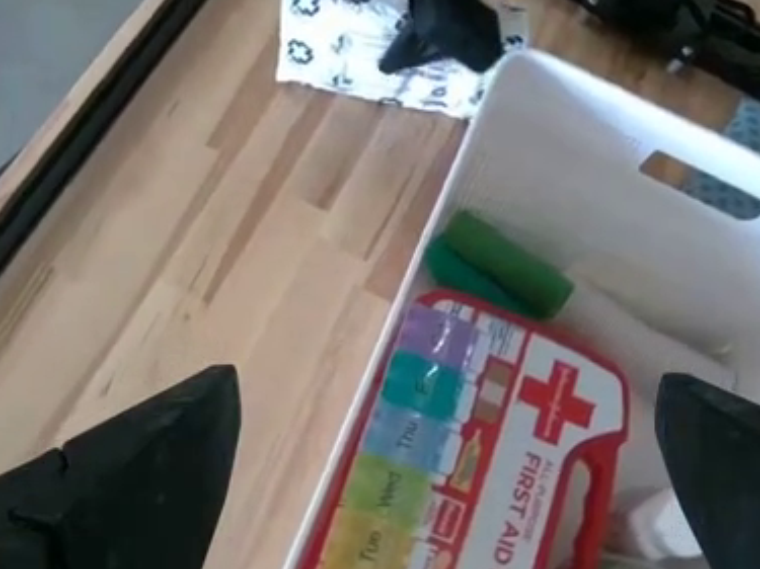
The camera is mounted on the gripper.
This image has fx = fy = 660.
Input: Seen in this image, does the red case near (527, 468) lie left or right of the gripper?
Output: Right.
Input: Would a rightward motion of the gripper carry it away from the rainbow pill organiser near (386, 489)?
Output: Yes.
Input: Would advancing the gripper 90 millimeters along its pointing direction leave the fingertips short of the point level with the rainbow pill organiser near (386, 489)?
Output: Yes.
